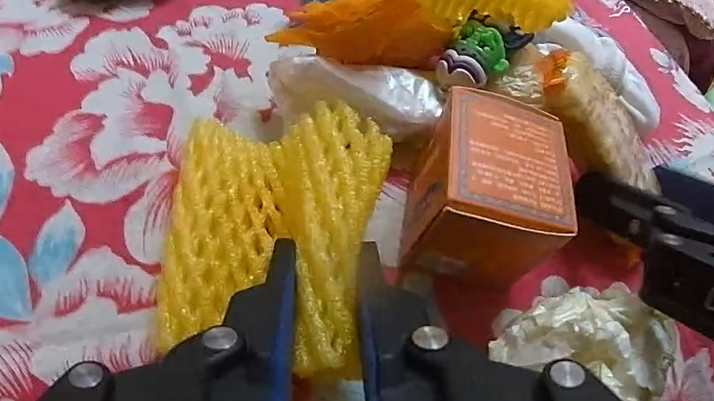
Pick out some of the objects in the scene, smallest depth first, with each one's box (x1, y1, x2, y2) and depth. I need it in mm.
1. orange cardboard box: [400, 87, 577, 291], 117 mm
2. wrapped bread snack: [535, 49, 659, 193], 145 mm
3. green toy figure: [434, 17, 509, 88], 159 mm
4. clear plastic bag: [269, 54, 443, 141], 162 mm
5. clear plastic bag: [486, 43, 545, 108], 168 mm
6. crumpled white plastic: [534, 17, 660, 137], 193 mm

